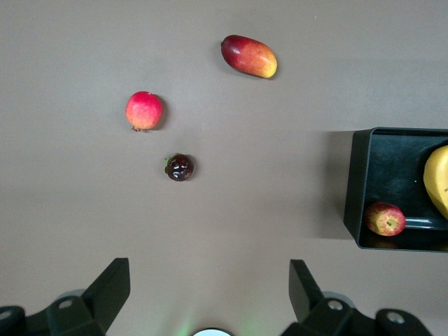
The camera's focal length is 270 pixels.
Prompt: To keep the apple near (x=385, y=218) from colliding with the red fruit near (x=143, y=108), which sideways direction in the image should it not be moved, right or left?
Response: left

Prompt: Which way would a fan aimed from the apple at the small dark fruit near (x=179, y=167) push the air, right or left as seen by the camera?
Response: left

